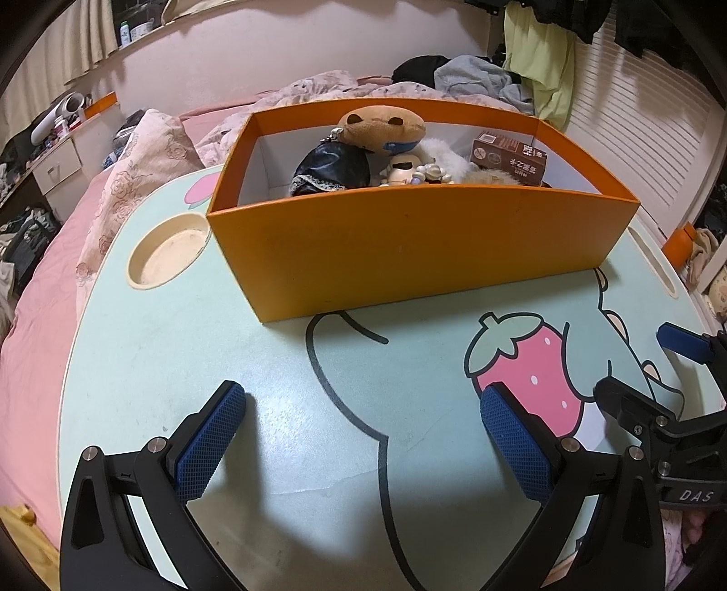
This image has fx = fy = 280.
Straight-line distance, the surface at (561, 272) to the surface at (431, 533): 168 mm.
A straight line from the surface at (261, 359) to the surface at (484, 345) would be 106 mm long.
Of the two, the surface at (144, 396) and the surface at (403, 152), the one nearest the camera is the surface at (144, 396).
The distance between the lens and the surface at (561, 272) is 149 mm.
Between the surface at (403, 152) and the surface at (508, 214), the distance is 90 mm.
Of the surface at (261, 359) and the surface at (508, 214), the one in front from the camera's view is the surface at (508, 214).
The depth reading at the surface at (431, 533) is 78 mm.
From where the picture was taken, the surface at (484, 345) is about 125 mm away.
